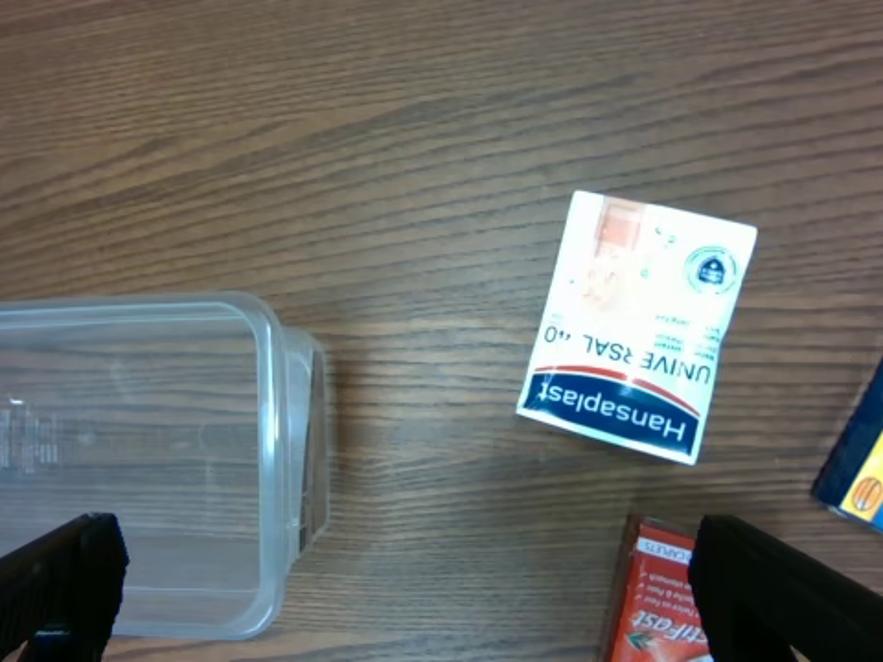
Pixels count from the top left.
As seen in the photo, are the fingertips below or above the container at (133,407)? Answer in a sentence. The fingertips appear below the container at (133,407) in the photo.
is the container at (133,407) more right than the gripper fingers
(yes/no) No
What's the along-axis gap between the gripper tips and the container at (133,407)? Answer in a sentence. The container at (133,407) lies ahead of the gripper tips, along the gripper axis, by 22.6 cm.
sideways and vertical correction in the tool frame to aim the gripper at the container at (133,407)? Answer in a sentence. Aligning the claw with the container at (133,407) in the gripper's frame takes 15.8 cm left and 11.6 cm down.
